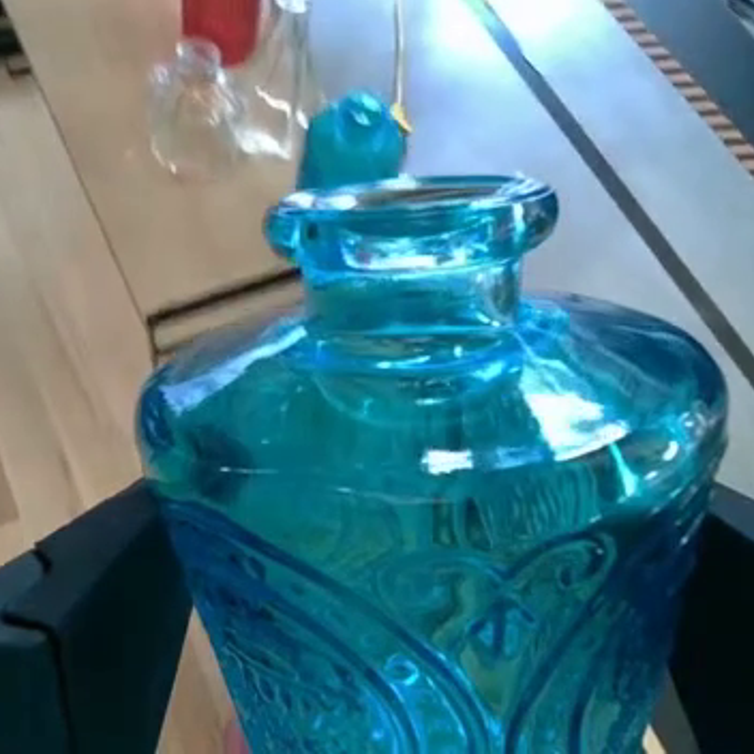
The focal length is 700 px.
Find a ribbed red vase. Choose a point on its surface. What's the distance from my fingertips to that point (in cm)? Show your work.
Where the fingertips would meet: pixel (410, 487), depth ≈ 10.9 cm
Ribbed red vase: pixel (232, 24), depth ≈ 50.5 cm
Ahead = object depth - fingertip depth = 50.5 - 10.9 = 39.6 cm
Right of the fingertips ≈ -9.1 cm
Down from the fingertips ≈ -26.9 cm
Total distance = sqrt(ahead^2 + right^2 + down^2) = sqrt(39.6^2 + (-9.1)^2 + (-26.9)^2) = 48.7 cm
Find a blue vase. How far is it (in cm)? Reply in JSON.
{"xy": [485, 532], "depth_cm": 6.1}
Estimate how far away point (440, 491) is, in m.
0.06
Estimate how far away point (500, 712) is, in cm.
6.9
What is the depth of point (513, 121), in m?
2.04
